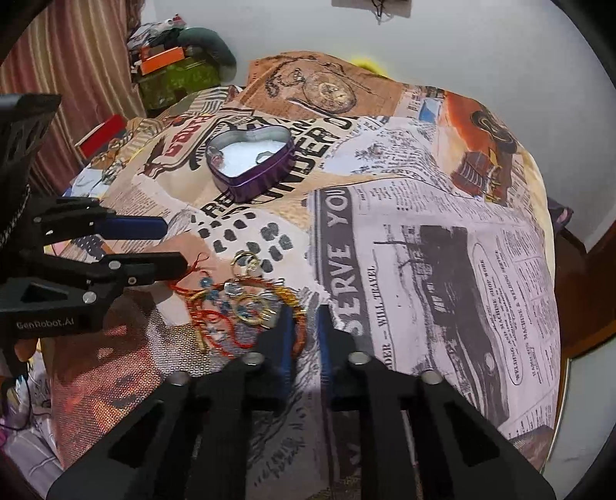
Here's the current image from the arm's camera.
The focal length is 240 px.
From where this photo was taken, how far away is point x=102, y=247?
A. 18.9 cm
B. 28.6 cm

A

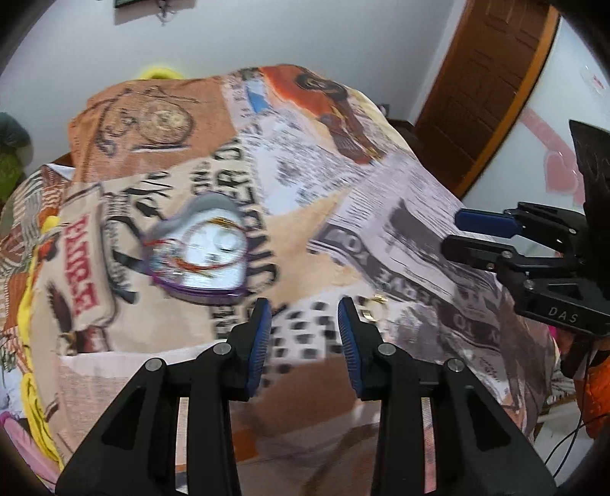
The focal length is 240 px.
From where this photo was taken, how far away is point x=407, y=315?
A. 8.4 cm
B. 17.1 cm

B

